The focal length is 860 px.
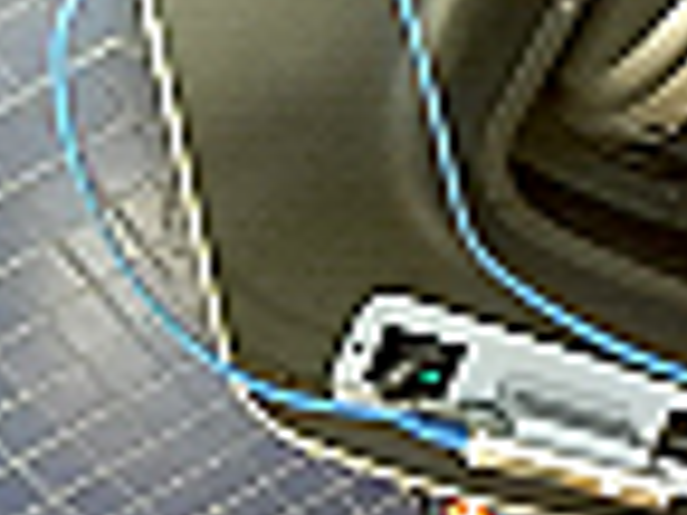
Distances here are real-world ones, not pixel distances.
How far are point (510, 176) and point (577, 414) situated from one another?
0.127 m

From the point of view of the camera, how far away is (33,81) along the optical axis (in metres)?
0.602

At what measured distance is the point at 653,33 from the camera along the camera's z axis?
0.892 ft

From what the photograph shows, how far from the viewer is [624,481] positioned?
39.0cm

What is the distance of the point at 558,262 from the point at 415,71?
0.107 meters

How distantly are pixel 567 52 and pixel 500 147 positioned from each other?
1.66 inches

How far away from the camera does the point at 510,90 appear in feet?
1.010

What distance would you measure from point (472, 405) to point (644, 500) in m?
0.103

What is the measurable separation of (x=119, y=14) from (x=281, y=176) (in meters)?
0.322

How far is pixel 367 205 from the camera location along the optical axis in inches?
13.36

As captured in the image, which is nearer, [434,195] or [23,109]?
[434,195]

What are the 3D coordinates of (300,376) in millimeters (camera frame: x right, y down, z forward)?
(-18, 52, 373)

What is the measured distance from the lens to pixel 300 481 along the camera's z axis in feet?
2.662

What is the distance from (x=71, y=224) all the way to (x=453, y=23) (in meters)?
0.424

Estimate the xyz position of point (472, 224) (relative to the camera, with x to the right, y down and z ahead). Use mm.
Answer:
(53, -14, 348)

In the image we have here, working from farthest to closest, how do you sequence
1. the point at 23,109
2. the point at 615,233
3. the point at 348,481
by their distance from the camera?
1. the point at 348,481
2. the point at 23,109
3. the point at 615,233

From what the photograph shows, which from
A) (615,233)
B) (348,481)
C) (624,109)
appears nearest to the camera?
(624,109)

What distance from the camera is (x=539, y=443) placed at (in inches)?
14.73

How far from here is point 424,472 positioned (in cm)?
38.8

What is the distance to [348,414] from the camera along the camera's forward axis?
1.233ft

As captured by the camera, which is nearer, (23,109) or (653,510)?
(653,510)

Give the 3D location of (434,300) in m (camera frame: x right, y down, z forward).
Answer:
(0.040, 0.018, 0.367)

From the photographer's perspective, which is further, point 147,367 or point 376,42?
point 147,367
